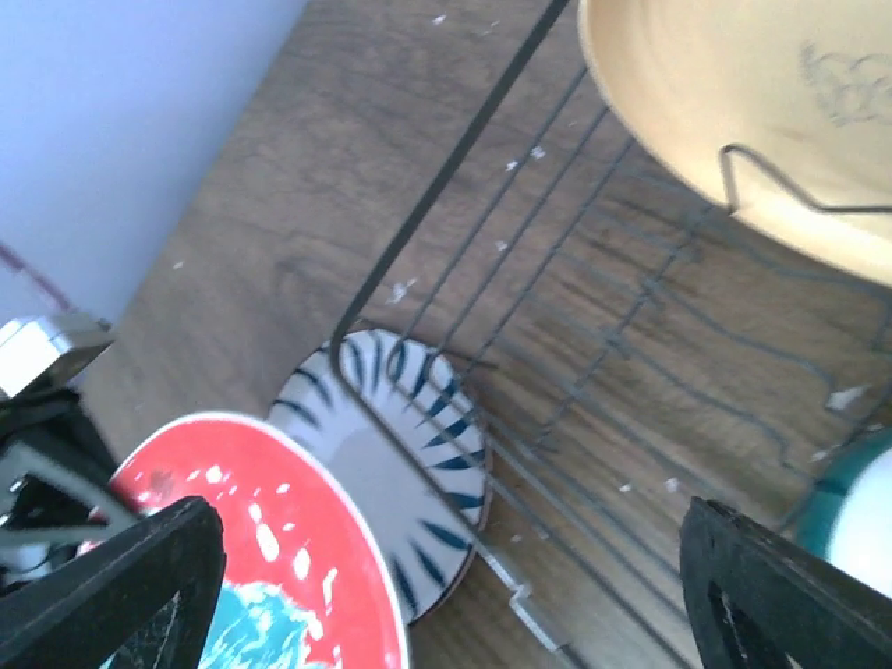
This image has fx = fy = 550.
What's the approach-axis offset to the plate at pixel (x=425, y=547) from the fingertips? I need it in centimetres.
Approx. 17.2 cm.
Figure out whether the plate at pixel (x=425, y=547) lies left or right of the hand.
Left.
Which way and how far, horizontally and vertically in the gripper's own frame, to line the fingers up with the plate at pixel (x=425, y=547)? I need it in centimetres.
1.5 cm left, 18.5 cm down.
